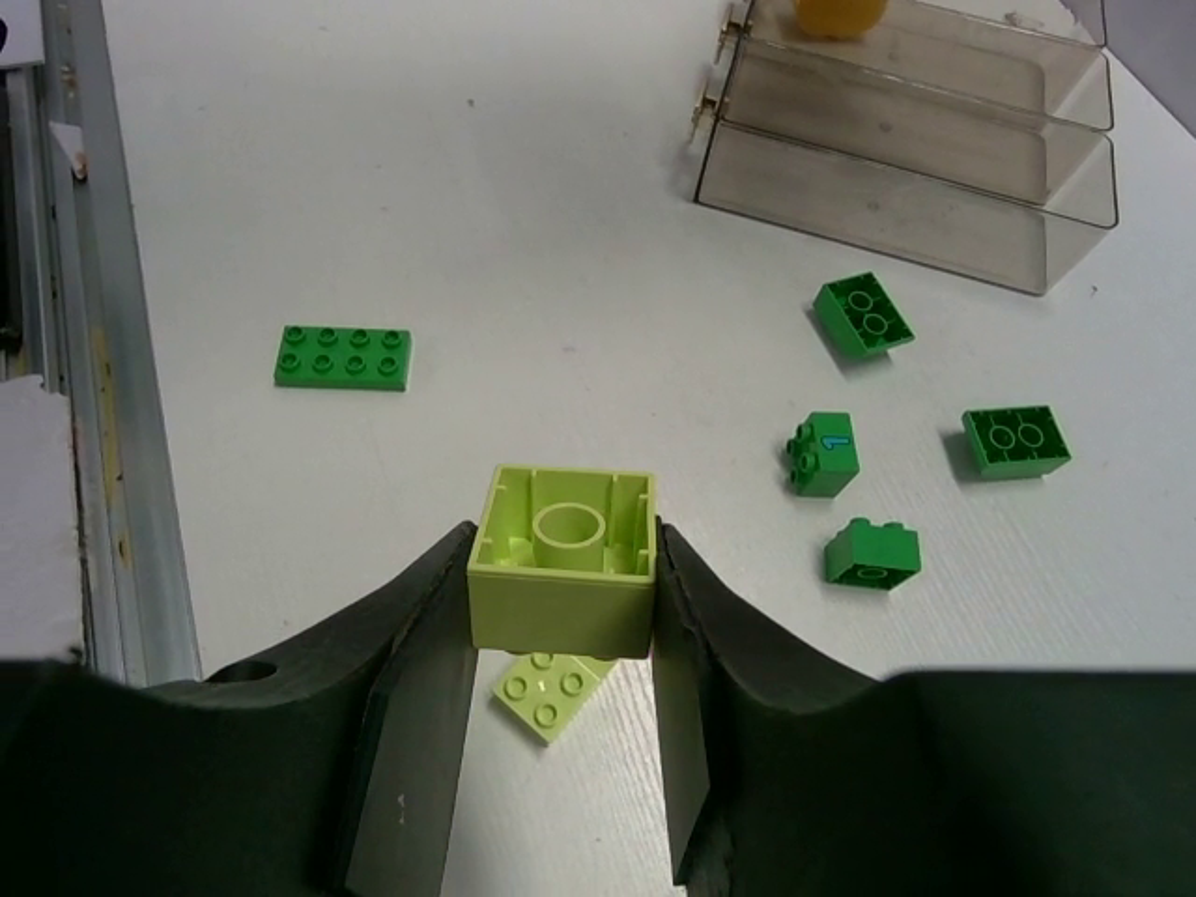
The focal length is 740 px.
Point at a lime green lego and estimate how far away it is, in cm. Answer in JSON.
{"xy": [563, 561], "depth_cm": 13.1}
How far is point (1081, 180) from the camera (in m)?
0.436
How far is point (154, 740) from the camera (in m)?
0.044
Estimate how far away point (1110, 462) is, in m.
0.393
